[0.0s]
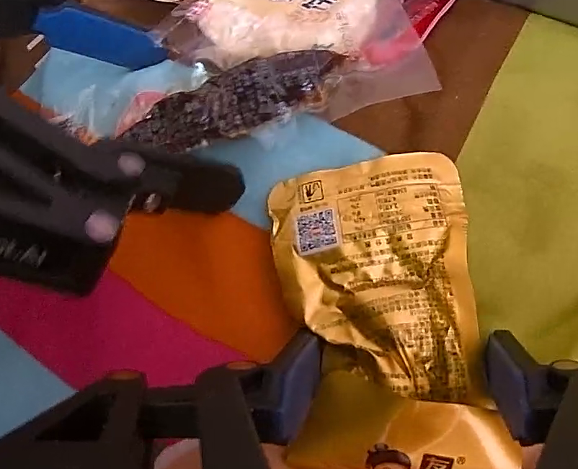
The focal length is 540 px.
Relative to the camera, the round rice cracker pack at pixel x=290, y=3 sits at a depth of 190 millimeters.
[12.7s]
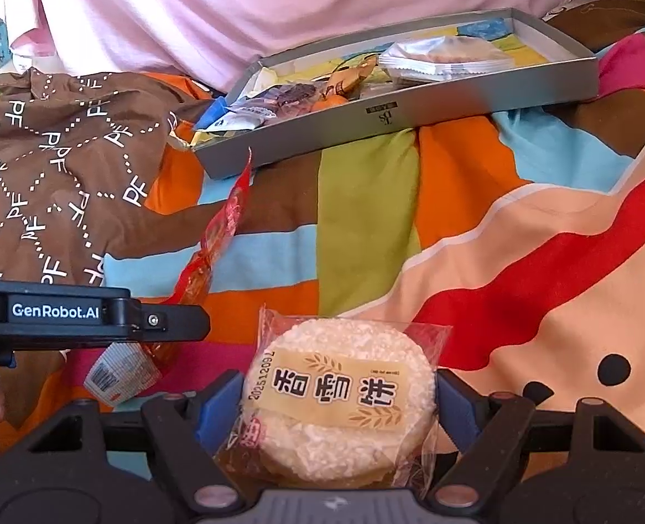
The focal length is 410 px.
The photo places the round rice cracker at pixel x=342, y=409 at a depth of 120 millimeters.
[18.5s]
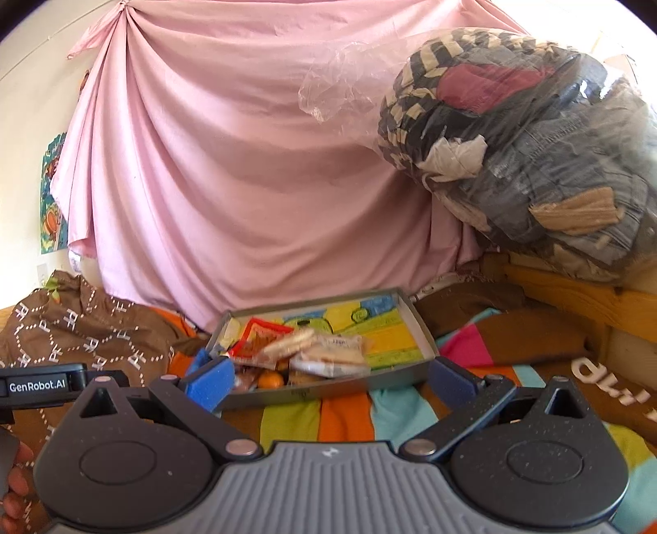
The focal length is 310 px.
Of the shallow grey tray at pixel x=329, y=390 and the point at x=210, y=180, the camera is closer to the shallow grey tray at pixel x=329, y=390.
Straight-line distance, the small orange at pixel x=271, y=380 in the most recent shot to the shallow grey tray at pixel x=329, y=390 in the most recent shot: 81 millimeters.
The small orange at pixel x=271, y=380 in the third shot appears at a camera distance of 390 millimeters.
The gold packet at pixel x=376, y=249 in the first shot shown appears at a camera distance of 142 millimeters.
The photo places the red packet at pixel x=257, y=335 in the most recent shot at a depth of 492 millimeters.
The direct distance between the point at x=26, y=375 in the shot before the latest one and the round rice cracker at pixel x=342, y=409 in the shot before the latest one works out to 234 millimeters.
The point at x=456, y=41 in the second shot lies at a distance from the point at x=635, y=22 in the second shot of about 199 millimeters.
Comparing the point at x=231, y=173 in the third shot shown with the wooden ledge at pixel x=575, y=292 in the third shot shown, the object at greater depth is the point at x=231, y=173 in the third shot shown.
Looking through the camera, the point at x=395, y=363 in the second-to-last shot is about 129 millimeters away.
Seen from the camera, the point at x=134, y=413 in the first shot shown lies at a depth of 80 millimeters.
